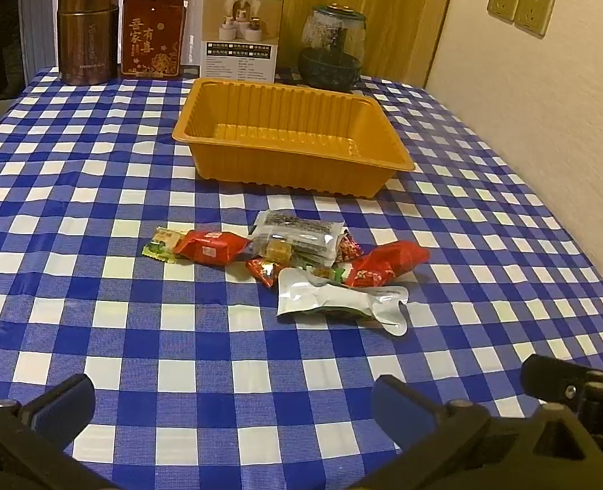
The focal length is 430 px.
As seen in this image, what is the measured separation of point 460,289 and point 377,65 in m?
0.657

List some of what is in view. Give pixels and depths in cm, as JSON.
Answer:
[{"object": "blue-and-white checked tablecloth", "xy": [109, 312], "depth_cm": 31.4}, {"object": "empty orange ribbed plastic tray", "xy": [291, 133], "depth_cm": 62.2}]

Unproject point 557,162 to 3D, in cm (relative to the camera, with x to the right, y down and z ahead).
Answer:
(43.1, -14.1, 60.7)

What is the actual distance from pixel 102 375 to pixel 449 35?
0.947m

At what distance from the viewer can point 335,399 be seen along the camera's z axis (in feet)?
0.988

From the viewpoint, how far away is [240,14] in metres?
0.632

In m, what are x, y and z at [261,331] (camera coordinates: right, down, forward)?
(-0.032, 0.069, 0.336)

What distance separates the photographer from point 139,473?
0.737 feet

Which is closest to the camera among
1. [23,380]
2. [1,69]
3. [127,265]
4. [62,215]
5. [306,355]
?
[23,380]

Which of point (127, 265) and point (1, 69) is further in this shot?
point (1, 69)

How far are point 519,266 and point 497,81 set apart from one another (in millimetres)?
436

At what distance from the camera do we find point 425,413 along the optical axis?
0.099 meters

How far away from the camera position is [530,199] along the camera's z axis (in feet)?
2.075

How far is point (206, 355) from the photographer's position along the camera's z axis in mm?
307

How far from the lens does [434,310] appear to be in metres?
0.395

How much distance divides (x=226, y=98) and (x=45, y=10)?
2.380ft

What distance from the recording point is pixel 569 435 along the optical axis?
0.243 ft

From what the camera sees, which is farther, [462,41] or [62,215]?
[462,41]
